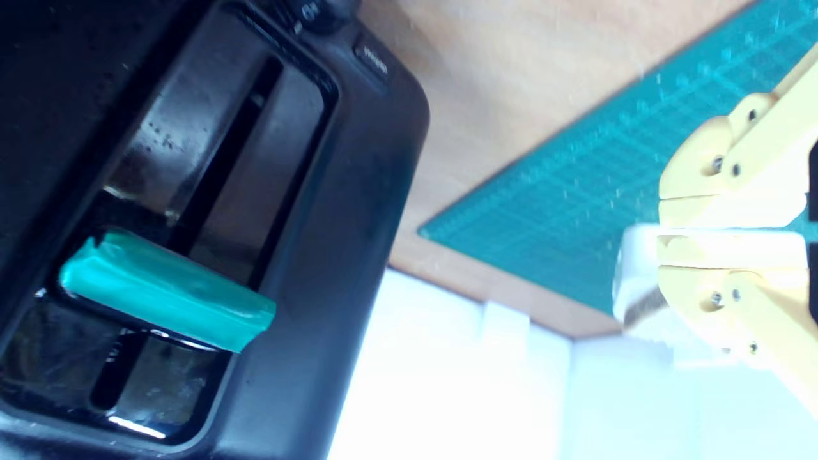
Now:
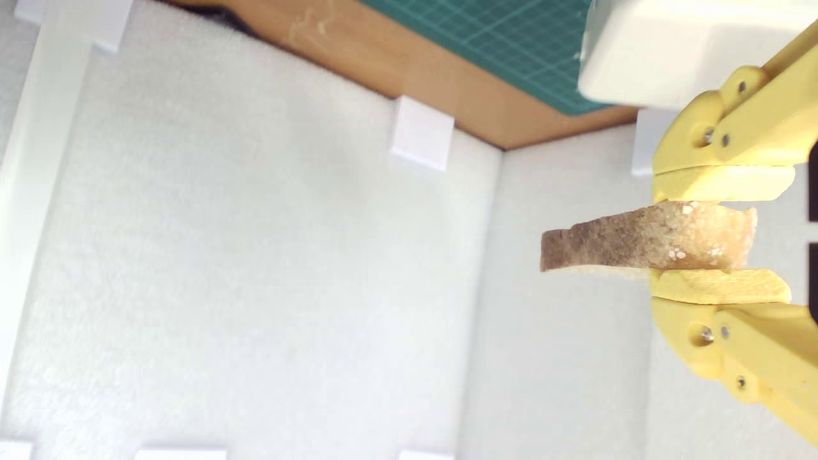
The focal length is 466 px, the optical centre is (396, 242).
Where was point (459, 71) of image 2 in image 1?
[531, 289]
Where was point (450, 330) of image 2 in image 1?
out of view
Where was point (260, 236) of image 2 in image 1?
[389, 405]
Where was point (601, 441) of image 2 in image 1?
out of view
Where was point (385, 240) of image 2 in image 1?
[480, 413]
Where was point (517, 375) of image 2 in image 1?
out of view
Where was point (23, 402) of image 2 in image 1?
out of view
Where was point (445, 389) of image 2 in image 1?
out of view
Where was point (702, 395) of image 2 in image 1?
out of view
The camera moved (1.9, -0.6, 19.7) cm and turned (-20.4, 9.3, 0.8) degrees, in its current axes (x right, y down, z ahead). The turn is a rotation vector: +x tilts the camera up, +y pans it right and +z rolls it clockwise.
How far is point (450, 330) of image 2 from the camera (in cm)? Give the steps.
Match in image 1: out of view, so can't triangulate
Depth by eye ≈ 56.0 cm
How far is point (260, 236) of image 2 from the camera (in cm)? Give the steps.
Match in image 1: (389, 405)
Lens distortion: small
With the camera's turn undone = (389, 405) rotated by (20.4, -9.3, -0.8) degrees = (315, 234)
Disparity in x = 315 − 260 = 55 px
Pixels from centre = 315 − 396 = -81 px
Depth = (focal length × move right − pixels from centre × move ahead) ÷ disparity = (466 × 1.9 − (-81) × 19.7) ÷ 55 = (885.4 − (-1595.7)) ÷ 55 = 2481.1 ÷ 55 = 45.1 cm
